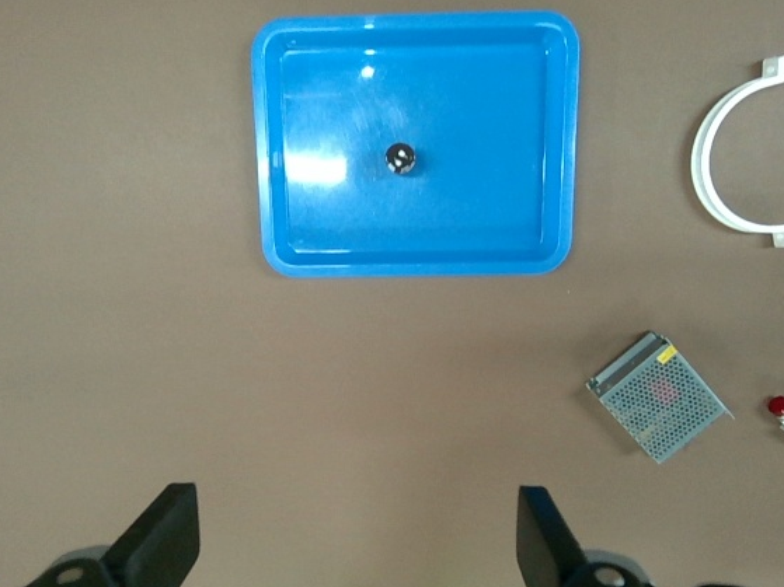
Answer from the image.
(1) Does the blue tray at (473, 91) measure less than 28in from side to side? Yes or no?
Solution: Yes
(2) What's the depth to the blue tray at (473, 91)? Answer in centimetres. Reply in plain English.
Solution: The blue tray at (473, 91) appears at a camera distance of 58.2cm.
